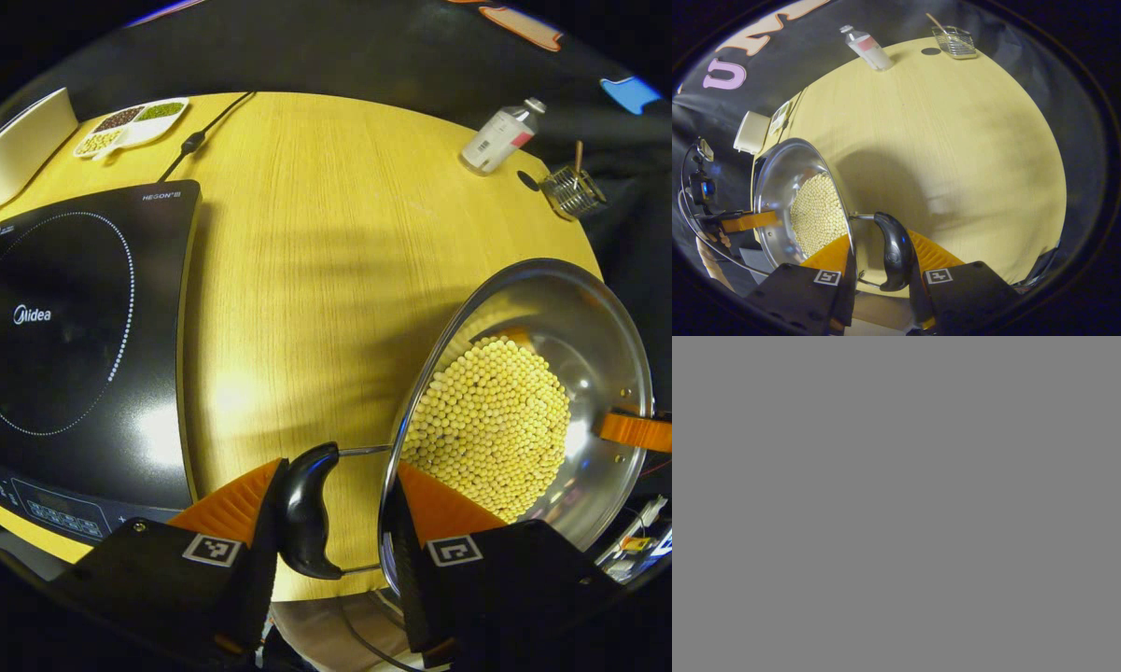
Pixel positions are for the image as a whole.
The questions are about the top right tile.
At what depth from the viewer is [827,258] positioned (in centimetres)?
7.9

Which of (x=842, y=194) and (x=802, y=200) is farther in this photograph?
(x=802, y=200)

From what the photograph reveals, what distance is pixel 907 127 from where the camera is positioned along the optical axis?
265 millimetres

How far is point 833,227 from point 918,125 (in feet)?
0.757

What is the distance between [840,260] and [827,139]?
0.336m

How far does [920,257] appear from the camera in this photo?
0.288 feet

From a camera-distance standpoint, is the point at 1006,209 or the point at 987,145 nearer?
the point at 1006,209

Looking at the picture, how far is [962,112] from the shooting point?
232mm

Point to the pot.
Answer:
(781, 177)

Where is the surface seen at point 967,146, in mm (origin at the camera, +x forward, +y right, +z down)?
(216, 112, -38)

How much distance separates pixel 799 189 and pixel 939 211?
9.56 inches

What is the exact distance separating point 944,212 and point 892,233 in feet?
0.431

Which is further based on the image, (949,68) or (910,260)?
(949,68)

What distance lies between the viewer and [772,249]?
17.0cm

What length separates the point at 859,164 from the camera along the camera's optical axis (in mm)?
286

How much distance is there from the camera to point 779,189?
0.226 metres

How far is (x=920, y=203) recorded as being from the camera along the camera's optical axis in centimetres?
22.4

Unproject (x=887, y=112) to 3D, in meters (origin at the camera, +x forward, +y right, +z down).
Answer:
(0.293, -0.016, -0.131)
